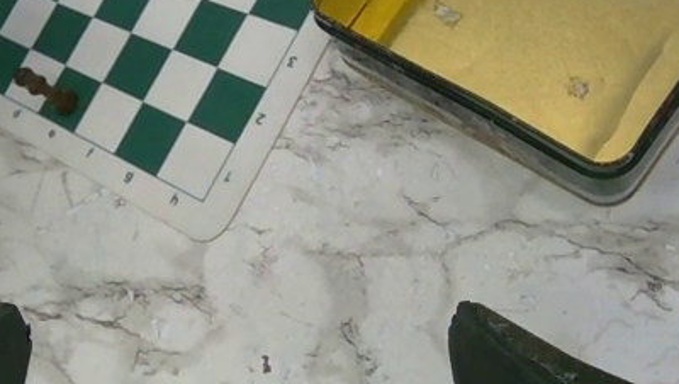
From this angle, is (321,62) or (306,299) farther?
(321,62)

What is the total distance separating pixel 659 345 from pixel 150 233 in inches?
10.45

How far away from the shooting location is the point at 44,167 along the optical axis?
459 mm

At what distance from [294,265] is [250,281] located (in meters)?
0.026

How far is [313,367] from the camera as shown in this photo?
365mm

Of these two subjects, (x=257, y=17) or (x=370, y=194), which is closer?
(x=370, y=194)

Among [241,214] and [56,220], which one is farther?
[56,220]

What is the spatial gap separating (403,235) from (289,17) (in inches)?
5.83

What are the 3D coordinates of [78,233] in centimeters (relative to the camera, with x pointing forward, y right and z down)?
(43.5, -15.9, 2.5)

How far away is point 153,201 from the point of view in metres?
0.424

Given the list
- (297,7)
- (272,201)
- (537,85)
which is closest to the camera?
(537,85)

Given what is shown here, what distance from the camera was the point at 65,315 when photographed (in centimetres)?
42.1

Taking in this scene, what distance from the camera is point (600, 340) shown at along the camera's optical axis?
1.081ft

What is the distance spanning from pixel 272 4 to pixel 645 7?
0.198 m

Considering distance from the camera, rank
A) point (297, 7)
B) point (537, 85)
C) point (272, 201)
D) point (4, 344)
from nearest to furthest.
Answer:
point (4, 344) < point (537, 85) < point (272, 201) < point (297, 7)

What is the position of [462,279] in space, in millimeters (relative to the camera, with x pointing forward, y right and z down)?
(356, 57, 42)

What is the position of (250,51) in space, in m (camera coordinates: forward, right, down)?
(0.432, -0.053, -0.082)

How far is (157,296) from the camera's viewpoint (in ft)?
1.330

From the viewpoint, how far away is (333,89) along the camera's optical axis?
0.408 m

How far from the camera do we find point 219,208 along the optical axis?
1.339 feet

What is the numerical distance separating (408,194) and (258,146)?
90mm

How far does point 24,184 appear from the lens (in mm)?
460

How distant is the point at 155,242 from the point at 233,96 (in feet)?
0.314
